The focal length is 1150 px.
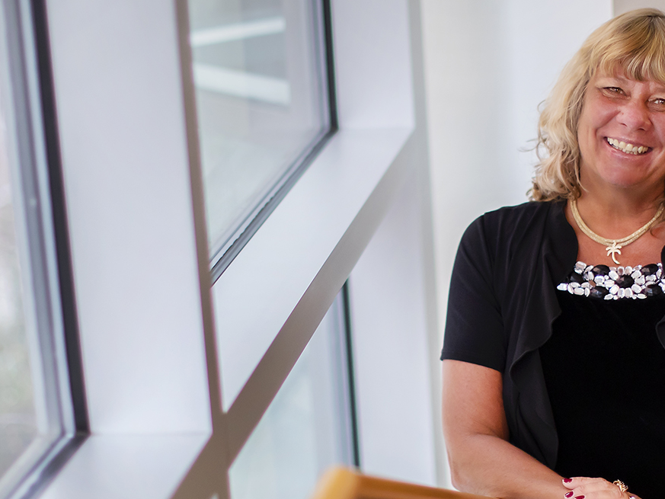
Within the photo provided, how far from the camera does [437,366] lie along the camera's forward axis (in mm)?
3016

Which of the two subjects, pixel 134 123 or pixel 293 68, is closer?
pixel 134 123

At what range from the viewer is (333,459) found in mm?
3003

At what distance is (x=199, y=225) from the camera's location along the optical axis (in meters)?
1.45

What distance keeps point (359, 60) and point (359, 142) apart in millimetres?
221

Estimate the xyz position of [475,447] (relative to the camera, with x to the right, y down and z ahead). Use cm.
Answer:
(25, 35, 198)

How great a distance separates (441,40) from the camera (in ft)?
9.67

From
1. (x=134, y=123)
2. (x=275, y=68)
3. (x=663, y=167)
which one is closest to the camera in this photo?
(x=134, y=123)

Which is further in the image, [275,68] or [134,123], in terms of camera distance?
[275,68]

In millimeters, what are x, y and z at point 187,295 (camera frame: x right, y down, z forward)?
(-179, 58, 1448)

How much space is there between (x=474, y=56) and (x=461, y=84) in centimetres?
8

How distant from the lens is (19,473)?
144 centimetres

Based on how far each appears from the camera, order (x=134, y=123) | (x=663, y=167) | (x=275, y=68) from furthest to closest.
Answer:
(x=275, y=68), (x=663, y=167), (x=134, y=123)

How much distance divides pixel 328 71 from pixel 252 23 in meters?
0.46

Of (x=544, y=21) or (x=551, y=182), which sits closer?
(x=551, y=182)

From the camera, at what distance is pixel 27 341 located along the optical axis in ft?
4.84

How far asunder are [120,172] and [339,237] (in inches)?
29.5

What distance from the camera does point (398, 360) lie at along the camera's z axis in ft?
9.84

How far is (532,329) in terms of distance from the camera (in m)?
1.99

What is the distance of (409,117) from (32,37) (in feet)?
4.99

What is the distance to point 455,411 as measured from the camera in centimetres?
203

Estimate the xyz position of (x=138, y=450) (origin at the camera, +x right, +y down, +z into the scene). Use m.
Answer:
(-0.24, 0.25, 1.46)

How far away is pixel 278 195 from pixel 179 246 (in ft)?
3.60
